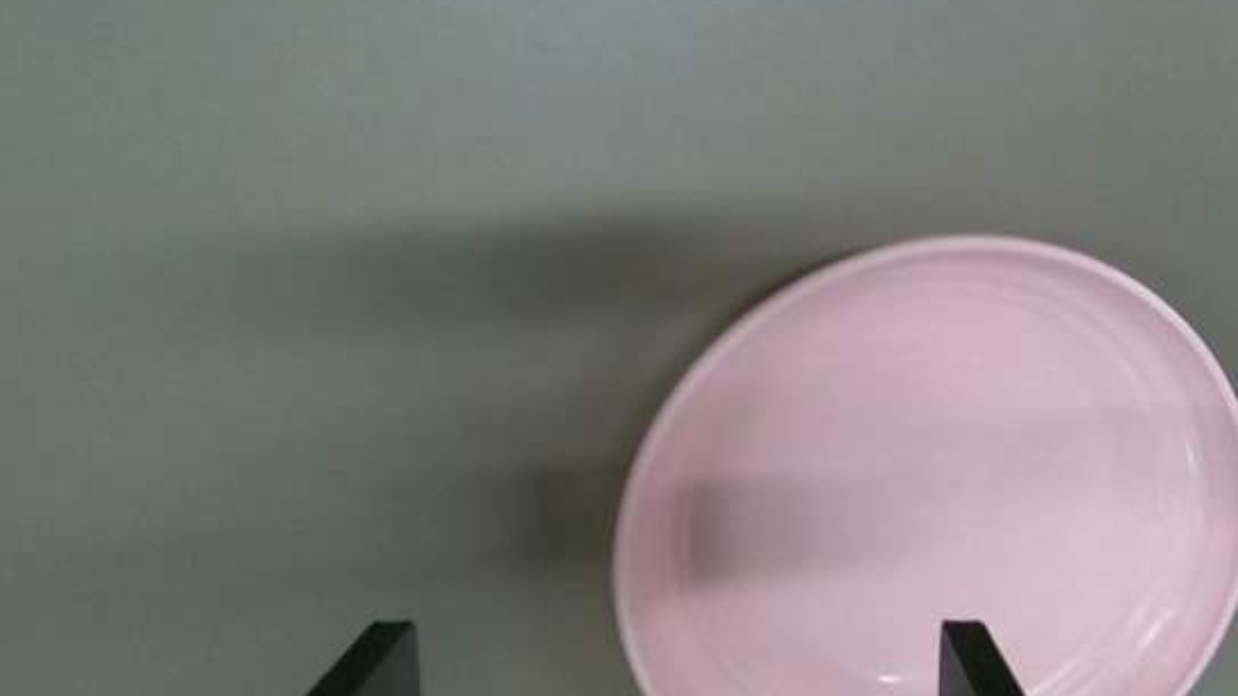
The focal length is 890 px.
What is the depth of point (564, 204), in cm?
25.2
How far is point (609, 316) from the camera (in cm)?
26.2
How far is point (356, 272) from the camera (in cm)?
25.0
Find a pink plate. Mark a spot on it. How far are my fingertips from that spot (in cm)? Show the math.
Where the fingertips would meet: at (681, 640), depth ≈ 16.4 cm
Pink plate: at (935, 500), depth ≈ 28.7 cm
Ahead = object depth − fingertip depth = 28.7 − 16.4 = 12.3 cm
Right of the fingertips ≈ 7.5 cm
Down from the fingertips ≈ 0.1 cm
Straight-line distance = √(ahead² + right² + down²) = √(12.3² + 7.5² + 0.1²) = 14.4 cm
